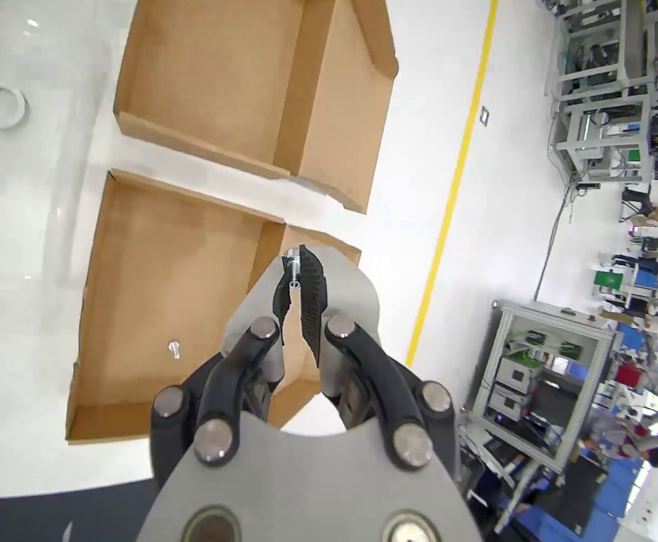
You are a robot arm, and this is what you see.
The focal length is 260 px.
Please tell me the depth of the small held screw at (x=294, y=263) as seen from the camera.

0.4ft

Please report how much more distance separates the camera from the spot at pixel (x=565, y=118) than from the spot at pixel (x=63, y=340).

8.5ft

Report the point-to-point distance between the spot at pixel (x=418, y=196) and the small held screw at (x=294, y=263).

5.8ft

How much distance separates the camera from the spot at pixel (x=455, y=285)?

7.3ft

